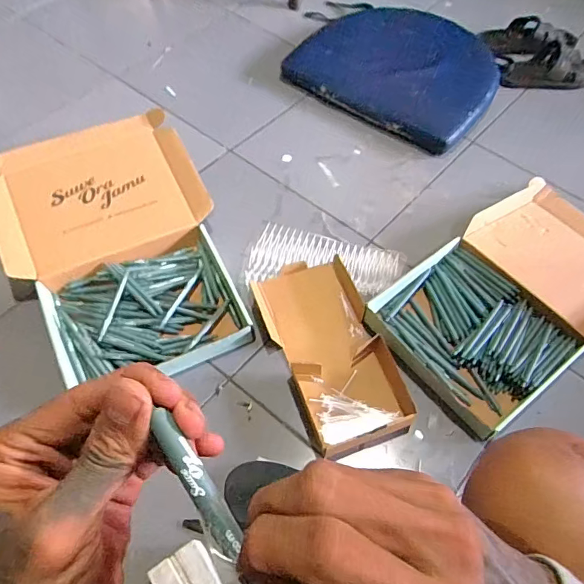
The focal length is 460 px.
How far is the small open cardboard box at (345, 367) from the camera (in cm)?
81.0
